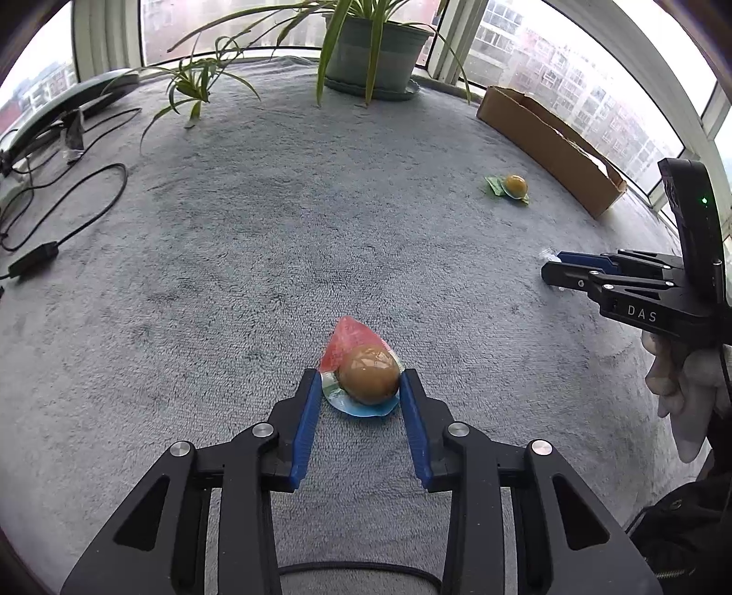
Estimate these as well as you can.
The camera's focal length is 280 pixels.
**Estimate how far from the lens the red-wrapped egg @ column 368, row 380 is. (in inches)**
4.5in.

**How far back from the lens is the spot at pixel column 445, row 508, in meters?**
About 0.105m.

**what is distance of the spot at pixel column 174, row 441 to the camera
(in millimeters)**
About 98mm.

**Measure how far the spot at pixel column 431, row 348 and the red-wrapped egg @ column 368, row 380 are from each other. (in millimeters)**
My estimate is 48mm.

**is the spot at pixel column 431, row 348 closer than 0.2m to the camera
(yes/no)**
yes

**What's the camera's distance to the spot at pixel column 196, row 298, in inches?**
Depth: 5.3in.

